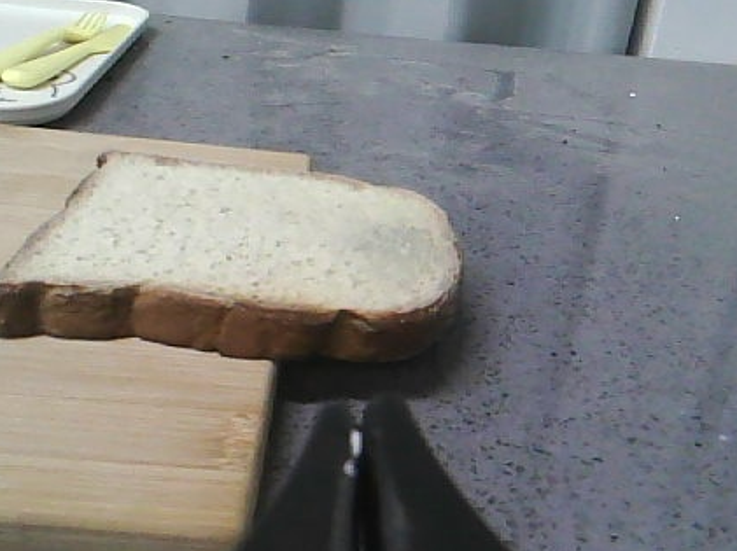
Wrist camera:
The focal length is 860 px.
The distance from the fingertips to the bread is 17 cm.
